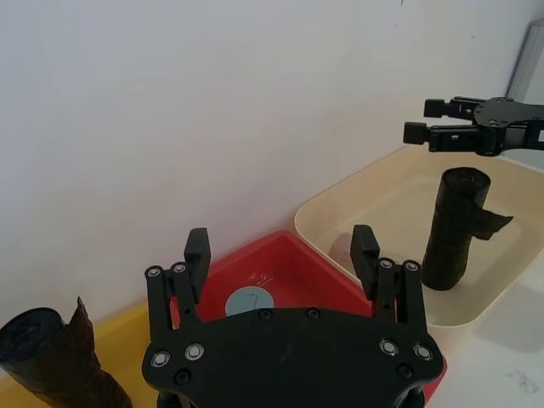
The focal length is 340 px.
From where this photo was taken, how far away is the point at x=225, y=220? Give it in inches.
16 inches
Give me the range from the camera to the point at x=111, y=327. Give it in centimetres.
35 centimetres
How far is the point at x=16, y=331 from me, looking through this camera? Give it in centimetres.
24 centimetres
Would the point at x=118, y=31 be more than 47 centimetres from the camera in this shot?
nope
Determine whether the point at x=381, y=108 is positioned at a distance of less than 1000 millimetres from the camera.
yep
